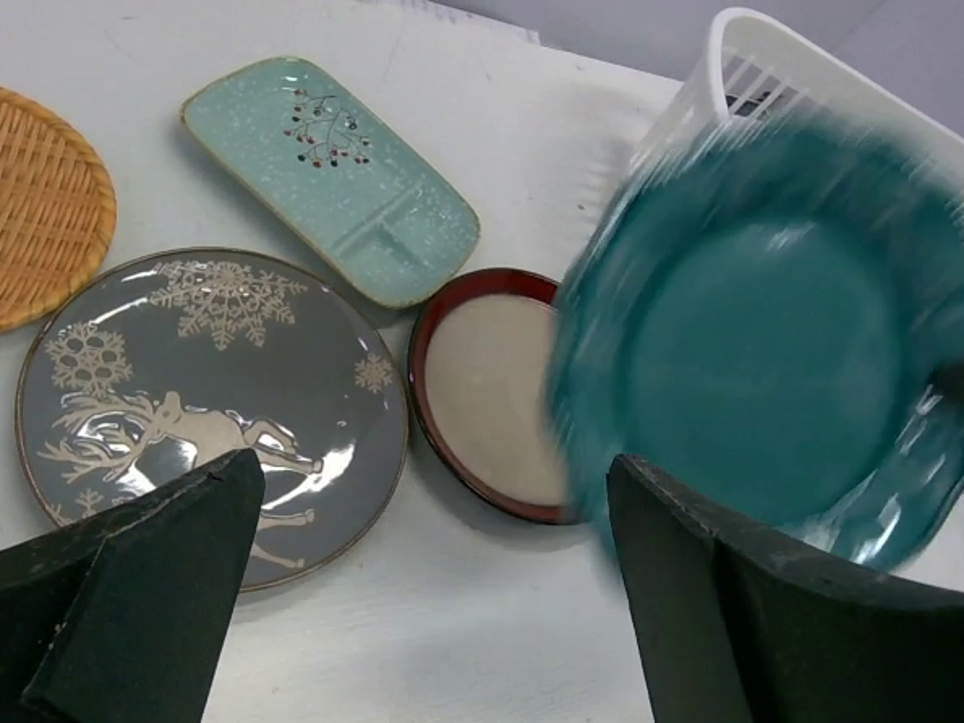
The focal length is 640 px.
Is the teal plate at (277, 122) less than 28 centimetres from the gripper's fingertips? Write 1 for yes and 0 for no.
0
